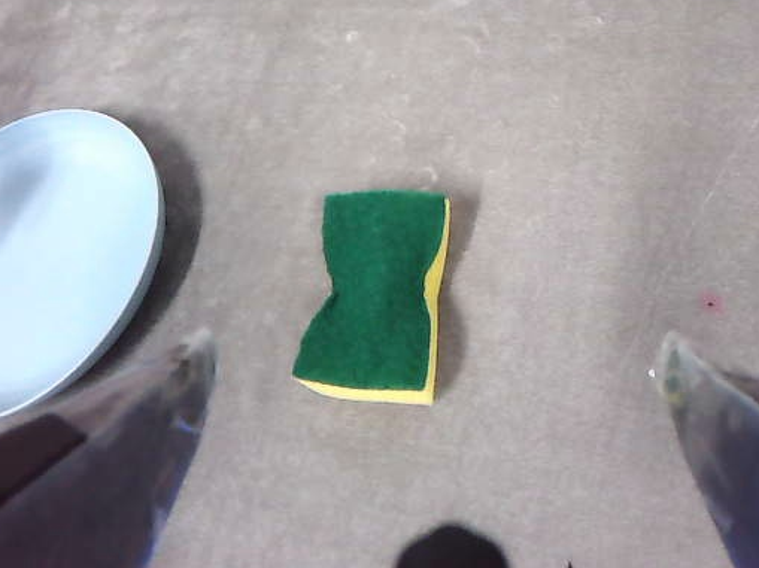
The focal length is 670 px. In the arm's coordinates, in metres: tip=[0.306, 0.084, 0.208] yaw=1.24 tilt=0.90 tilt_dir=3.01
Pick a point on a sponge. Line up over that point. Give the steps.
Sponge: pixel (367, 345)
Where the gripper would land: (537, 487)
Error right in the picture ≈ -0.072 m
Error up in the picture ≈ 0.059 m
Picture right, in the arm's axes = (cos(yaw), sin(yaw)) = (cos(1.24), sin(1.24)) = (0.325, 0.946)
Picture up, in the arm's axes = (-sin(yaw), cos(yaw)) = (-0.946, 0.325)
Move = error right × picture right + error up × picture up = -0.072 × (0.325, 0.946) + 0.059 × (-0.946, 0.325) = (-0.079, -0.049) m
New position = tip + move = (0.306, 0.084) + (-0.079, -0.049) = (0.227, 0.035) m
Distance to move = √((-0.079)² + (-0.049)²) = 0.093 m
Lined up to begin with (within 0.02 m)? 0.093 ≥ 0.02, so no
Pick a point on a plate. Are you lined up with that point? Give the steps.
Plate: pixel (57, 194)
Where the gripper would land: (537, 487)
Error right in the picture ≈ -0.294 m
Error up in the picture ≈ 0.180 m
Picture right, in the arm's axes = (cos(yaw), sin(yaw)) = (cos(1.24), sin(1.24)) = (0.325, 0.946)
Picture up, in the arm's axes = (-sin(yaw), cos(yaw)) = (-0.946, 0.325)
Move = error right × picture right + error up × picture up = -0.294 × (0.325, 0.946) + 0.180 × (-0.946, 0.325) = (-0.266, -0.220) m
New position = tip + move = (0.306, 0.084) + (-0.266, -0.220) = (0.040, -0.136) m
Distance to move = √((-0.266)² + (-0.220)²) = 0.345 m
Lined up (within 0.02 m)? 0.345 ≥ 0.02, so no
